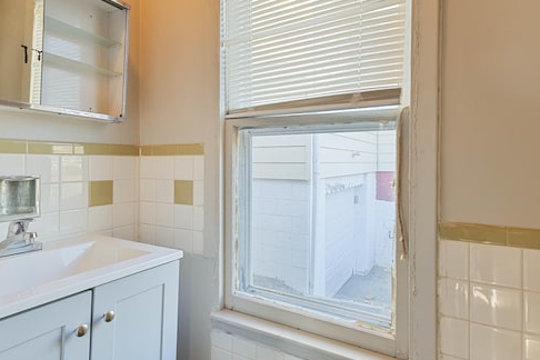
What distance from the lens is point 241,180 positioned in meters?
1.38

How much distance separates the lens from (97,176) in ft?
4.67

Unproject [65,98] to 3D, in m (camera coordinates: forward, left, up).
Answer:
(1.27, 0.78, 0.31)

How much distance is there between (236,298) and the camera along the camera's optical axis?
4.49 ft

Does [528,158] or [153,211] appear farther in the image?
[153,211]

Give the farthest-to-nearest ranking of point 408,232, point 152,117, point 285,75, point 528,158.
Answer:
point 152,117, point 285,75, point 408,232, point 528,158

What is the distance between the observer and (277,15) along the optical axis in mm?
1231

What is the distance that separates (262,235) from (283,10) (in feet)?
2.77

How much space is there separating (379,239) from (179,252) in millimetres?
689

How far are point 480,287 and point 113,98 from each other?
1.45m

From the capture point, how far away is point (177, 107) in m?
1.47

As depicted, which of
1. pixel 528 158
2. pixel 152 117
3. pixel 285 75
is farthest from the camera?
pixel 152 117

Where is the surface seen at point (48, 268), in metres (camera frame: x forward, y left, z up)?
(1.17, 0.76, -0.30)

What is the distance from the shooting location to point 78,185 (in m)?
1.36

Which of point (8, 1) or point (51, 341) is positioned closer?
point (51, 341)

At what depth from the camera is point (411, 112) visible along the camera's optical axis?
971mm

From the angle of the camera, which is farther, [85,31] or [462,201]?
[85,31]

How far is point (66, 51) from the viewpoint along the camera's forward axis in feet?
4.14

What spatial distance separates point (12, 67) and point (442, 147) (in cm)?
134

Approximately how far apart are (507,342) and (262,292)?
0.78 metres

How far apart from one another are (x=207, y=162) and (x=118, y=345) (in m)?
0.70

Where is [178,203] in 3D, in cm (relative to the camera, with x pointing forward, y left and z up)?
(148, 40, -10)

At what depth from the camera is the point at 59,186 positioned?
4.26ft
